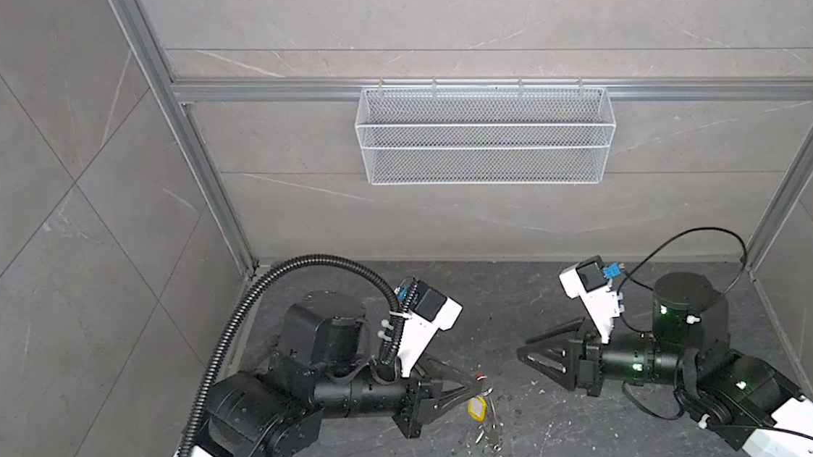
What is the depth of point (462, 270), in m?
1.212
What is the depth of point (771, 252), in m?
1.219
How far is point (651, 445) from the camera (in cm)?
94.0
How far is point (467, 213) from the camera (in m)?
1.165
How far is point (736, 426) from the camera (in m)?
0.505
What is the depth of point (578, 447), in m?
0.943
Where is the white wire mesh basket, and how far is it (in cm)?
(517, 142), 90.0 cm
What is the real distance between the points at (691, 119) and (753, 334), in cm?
46.4
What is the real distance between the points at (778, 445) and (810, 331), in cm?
74.3
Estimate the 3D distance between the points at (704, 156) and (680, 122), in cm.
10.6
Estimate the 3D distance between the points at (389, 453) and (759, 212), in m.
0.939
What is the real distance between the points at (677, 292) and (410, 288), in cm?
26.5
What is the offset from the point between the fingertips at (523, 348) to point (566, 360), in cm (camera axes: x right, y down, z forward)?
4.5, 1.0, -4.9
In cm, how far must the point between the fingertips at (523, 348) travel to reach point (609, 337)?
10.9
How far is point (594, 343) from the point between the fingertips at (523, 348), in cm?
11.0
